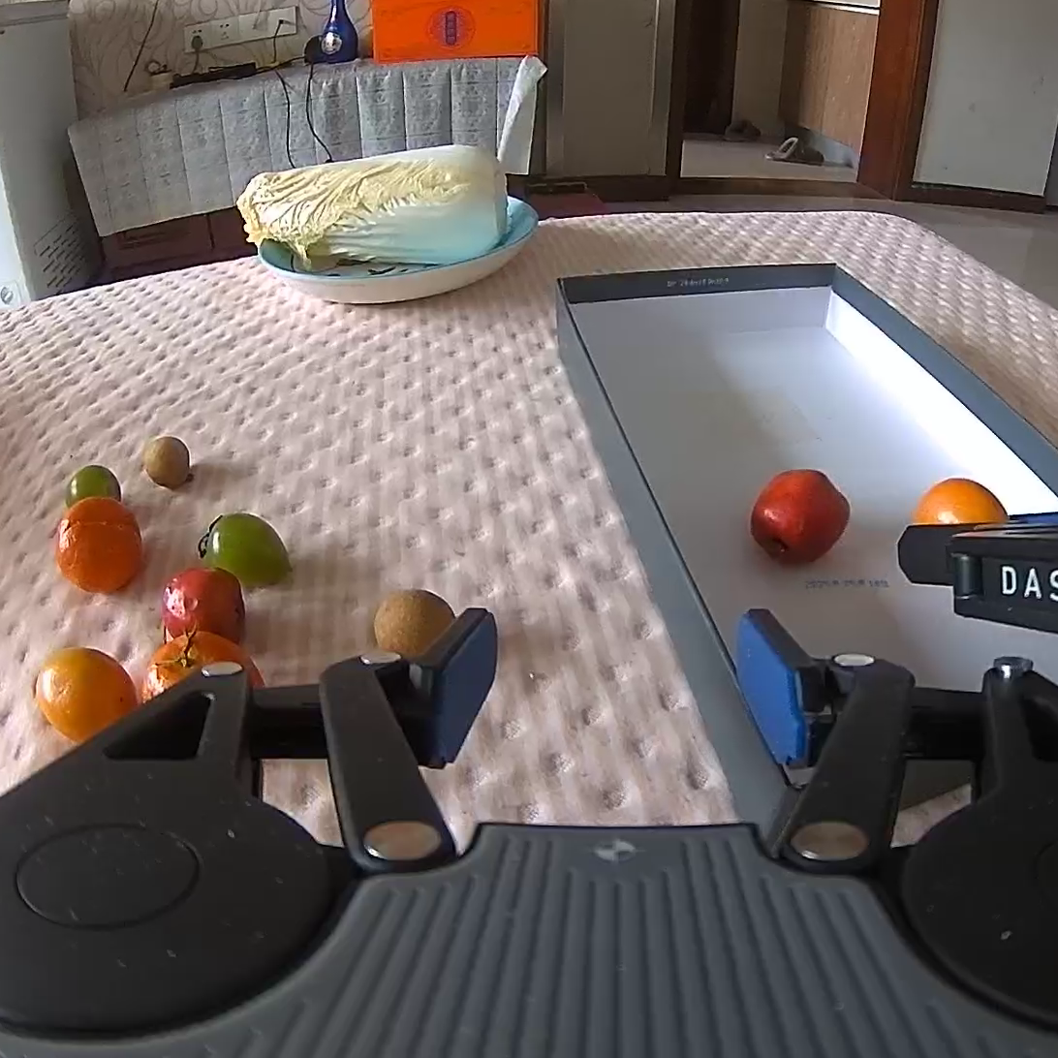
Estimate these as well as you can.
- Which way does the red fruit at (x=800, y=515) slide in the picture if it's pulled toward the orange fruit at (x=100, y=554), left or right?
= left
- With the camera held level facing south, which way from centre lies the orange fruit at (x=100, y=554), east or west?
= east
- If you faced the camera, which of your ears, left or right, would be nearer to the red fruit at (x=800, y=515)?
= left
